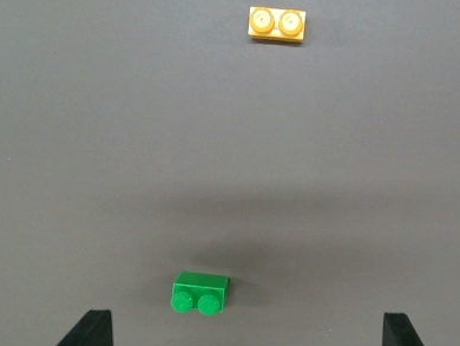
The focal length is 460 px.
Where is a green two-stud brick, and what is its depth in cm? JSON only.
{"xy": [201, 293], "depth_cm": 54.5}
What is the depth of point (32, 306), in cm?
59.2
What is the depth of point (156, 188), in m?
0.569
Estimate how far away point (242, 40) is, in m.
0.544
